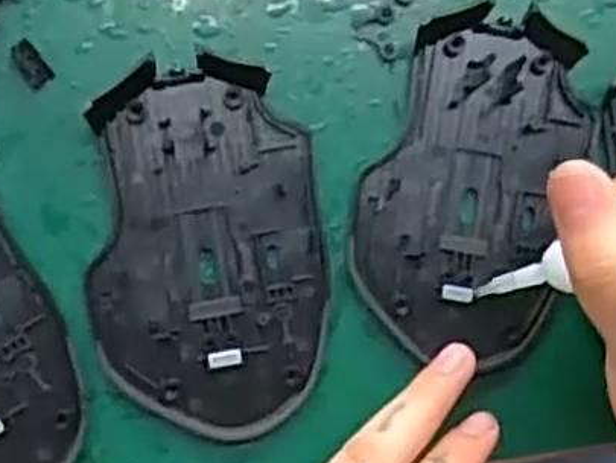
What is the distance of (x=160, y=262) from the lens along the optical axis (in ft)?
0.994

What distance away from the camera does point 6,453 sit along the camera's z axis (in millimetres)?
294

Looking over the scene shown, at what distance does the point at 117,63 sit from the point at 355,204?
87mm

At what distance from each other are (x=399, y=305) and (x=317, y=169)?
51 mm

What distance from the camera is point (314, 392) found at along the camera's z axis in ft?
1.009

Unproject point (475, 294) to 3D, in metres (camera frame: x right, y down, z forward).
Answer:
(0.055, 0.021, 0.314)

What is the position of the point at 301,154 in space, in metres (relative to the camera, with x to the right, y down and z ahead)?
(-0.002, -0.025, 0.311)

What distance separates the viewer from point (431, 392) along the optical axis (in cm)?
29.5

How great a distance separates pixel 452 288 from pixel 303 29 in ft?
0.320

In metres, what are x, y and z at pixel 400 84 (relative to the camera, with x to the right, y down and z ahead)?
(0.031, -0.048, 0.318)

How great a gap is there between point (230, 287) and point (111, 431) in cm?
5.8

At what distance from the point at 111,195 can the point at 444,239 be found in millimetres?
108

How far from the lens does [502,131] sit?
1.055 feet

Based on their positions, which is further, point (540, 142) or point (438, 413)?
point (540, 142)

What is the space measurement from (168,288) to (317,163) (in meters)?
0.062

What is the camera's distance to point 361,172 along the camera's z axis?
0.313 metres

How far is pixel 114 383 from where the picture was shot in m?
0.299

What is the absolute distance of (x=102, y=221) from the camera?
0.987 ft

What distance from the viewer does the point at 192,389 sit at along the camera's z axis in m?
0.302
